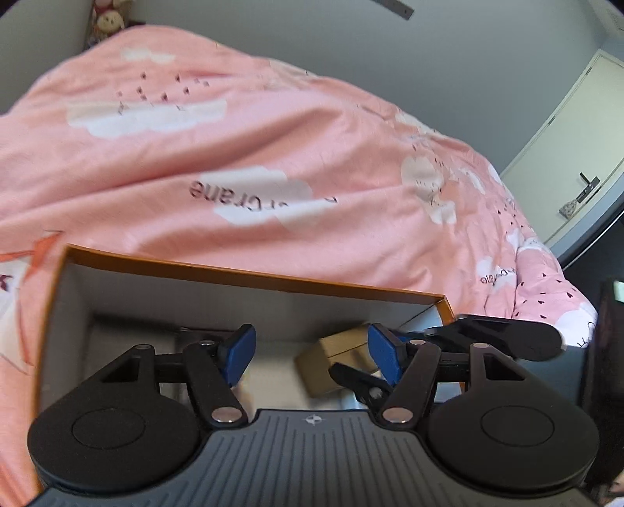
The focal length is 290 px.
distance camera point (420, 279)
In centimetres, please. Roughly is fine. Around 38 centimetres.
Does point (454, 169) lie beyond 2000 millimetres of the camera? no
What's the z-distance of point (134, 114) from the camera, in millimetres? Estimated at 285 millimetres.
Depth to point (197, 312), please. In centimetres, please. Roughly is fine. Roughly 20 centimetres.
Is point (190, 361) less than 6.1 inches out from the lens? yes
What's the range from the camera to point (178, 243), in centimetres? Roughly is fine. I'd say 26 centimetres.
